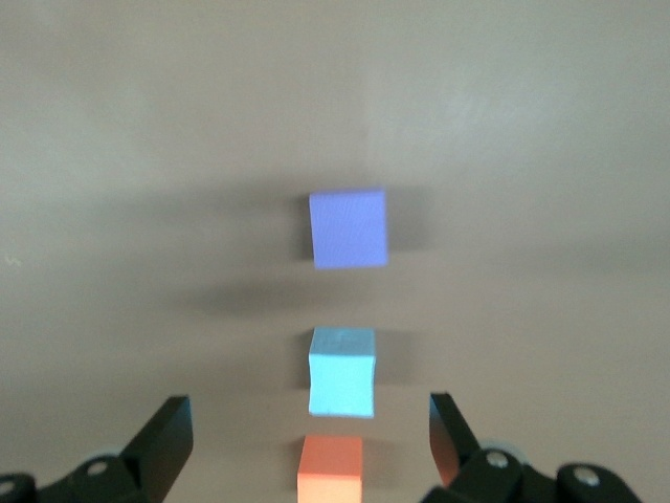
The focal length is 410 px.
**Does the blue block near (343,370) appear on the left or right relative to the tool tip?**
Right

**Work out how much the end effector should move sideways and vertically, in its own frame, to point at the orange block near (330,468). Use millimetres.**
Right: 6 mm, down: 181 mm

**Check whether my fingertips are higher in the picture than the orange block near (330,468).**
Yes

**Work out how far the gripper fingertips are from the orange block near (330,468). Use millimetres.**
283 mm

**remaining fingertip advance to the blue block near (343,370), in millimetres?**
189 mm

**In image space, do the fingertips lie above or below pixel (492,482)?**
Above

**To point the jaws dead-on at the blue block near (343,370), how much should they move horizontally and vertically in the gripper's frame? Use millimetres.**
Right: 18 mm, down: 66 mm

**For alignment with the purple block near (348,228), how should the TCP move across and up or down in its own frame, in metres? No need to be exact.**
Right: 0.02 m, up: 0.06 m

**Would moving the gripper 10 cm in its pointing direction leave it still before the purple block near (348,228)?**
Yes

